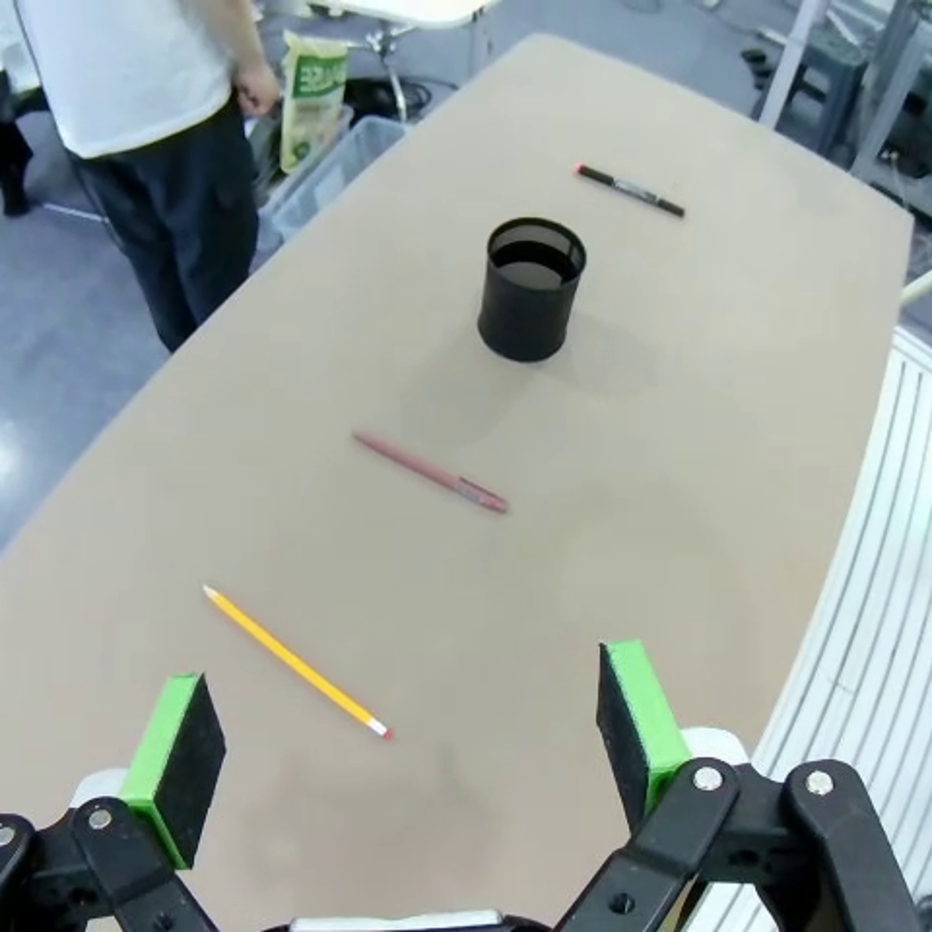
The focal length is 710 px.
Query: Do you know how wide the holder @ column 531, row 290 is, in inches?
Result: 3.0 inches
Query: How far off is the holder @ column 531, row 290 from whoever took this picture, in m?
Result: 0.534 metres
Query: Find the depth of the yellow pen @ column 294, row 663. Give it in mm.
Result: 504 millimetres
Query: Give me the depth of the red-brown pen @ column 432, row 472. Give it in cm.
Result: 57.2 centimetres
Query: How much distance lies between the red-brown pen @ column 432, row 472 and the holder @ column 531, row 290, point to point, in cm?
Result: 16.7 centimetres
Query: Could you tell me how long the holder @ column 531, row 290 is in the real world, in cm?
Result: 12.5 centimetres
